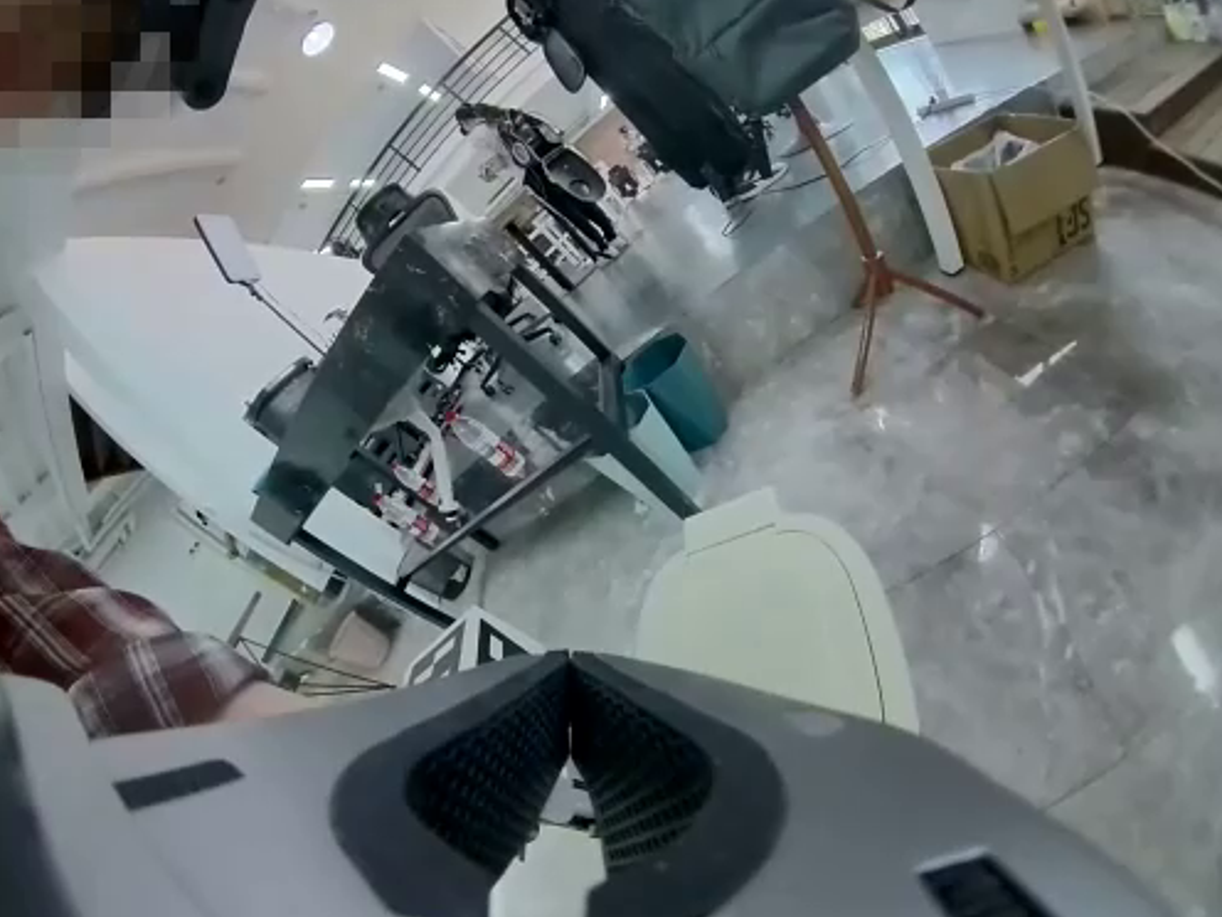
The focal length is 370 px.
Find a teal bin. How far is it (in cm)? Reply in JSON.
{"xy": [703, 410], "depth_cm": 99.0}
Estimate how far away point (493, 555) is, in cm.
164.2
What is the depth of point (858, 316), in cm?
89.6
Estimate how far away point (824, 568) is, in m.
0.260
